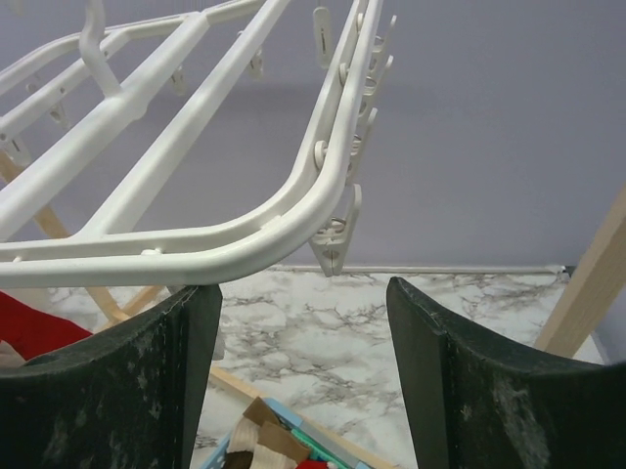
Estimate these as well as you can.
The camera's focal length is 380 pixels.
Q: Taking the red sock at 35,332 as the fixed target, in which direction, right or left, must the basket at 286,415 travel within the frame?
A) left
B) right
A: A) left
Q: In image coordinates, must the basket at 286,415 move up or down to reach the red sock at 35,332?
A) down
B) up
A: B) up
Q: Does 2.9 centimetres of forward motion overshoot the basket at 286,415, in terms of where the gripper's fingertips end up?
A) No
B) Yes
A: A) No
